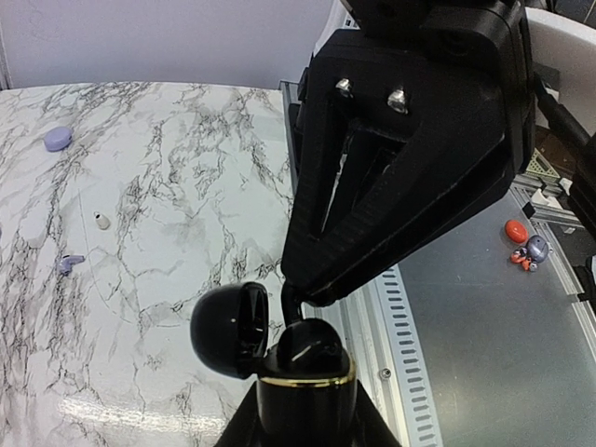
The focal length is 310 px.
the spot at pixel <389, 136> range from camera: 10 centimetres.
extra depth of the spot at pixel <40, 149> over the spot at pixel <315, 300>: 27 centimetres.
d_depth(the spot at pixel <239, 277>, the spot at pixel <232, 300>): 25 centimetres.
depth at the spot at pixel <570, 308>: 41 centimetres.
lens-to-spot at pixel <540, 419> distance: 27 centimetres.
